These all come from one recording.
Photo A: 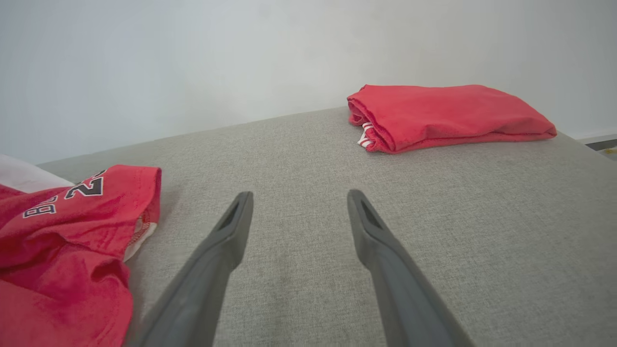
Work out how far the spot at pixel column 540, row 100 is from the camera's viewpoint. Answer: About 58.9 cm.
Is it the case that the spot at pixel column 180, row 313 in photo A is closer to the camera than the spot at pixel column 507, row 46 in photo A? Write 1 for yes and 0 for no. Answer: 1
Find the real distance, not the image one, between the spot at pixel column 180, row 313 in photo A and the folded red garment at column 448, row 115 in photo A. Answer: About 30.1 cm.
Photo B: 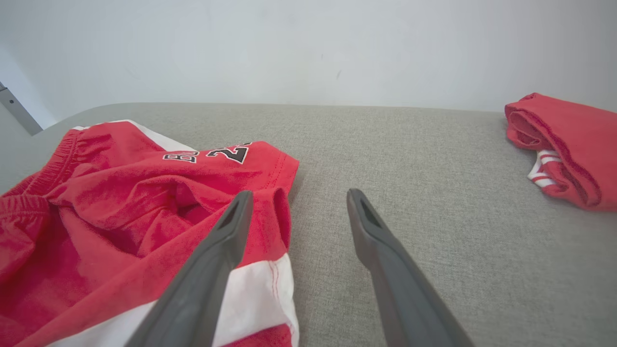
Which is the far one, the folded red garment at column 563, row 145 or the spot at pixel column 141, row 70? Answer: The spot at pixel column 141, row 70 is more distant.
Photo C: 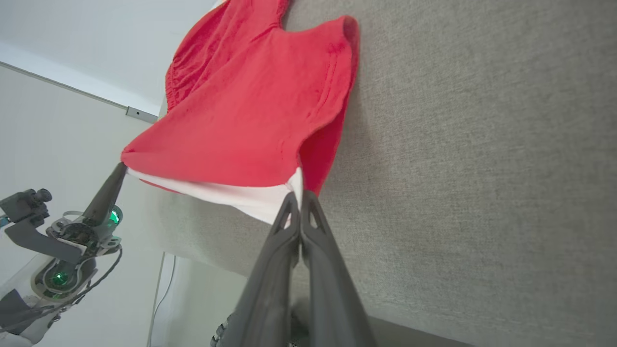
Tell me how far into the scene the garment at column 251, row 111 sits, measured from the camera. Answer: Looks like 22.1 cm.
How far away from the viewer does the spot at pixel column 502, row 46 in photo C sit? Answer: Close to 12.4 cm.
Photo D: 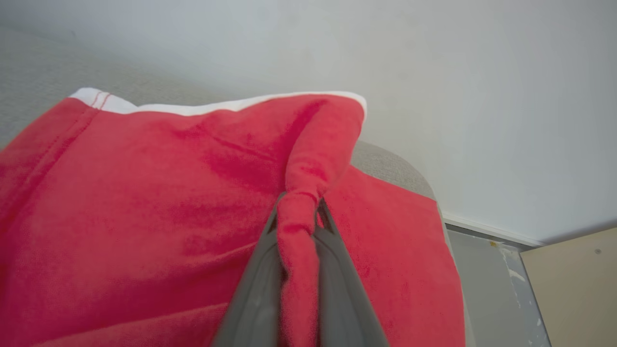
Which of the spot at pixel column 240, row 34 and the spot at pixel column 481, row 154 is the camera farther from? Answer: The spot at pixel column 481, row 154 lies farther out.
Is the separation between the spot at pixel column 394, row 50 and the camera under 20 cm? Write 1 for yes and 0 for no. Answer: 0
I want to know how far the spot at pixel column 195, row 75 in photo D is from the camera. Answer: Its depth is about 34.9 cm.
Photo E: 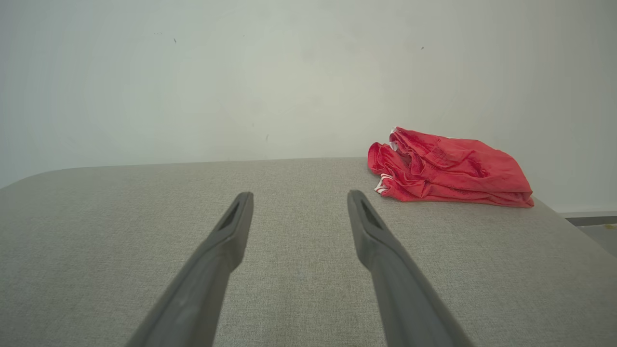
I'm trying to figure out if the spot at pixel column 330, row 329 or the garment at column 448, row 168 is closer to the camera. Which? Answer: Closer: the spot at pixel column 330, row 329
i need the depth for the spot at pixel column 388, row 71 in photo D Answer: About 32.6 cm from the camera.
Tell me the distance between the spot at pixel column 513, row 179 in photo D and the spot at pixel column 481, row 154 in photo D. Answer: I get 12.5 cm.
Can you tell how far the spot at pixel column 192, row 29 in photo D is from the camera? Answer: Its depth is about 29.8 cm.
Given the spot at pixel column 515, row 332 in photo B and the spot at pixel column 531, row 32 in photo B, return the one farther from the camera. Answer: It would be the spot at pixel column 531, row 32 in photo B.
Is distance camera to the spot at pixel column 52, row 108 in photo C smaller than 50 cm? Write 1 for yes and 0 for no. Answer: 0
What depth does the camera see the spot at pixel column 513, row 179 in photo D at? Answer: Approximately 48.5 cm.
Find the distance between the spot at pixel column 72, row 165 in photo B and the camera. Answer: The camera is 23.3 cm from the spot at pixel column 72, row 165 in photo B.
